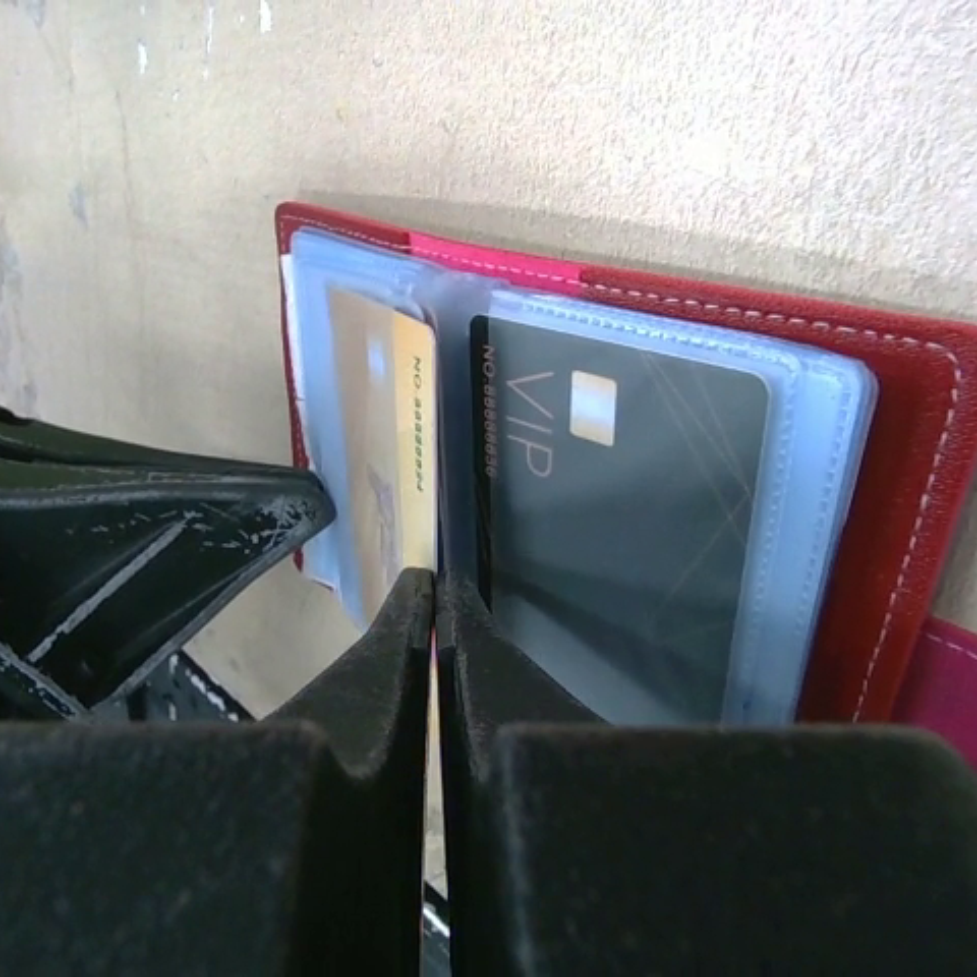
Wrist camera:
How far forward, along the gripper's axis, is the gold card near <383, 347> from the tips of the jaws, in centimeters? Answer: 4.1
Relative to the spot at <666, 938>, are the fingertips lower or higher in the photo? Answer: higher
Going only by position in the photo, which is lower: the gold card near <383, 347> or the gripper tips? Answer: the gripper tips
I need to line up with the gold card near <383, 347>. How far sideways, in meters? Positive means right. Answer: -0.010
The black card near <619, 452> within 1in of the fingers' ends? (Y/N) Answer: N
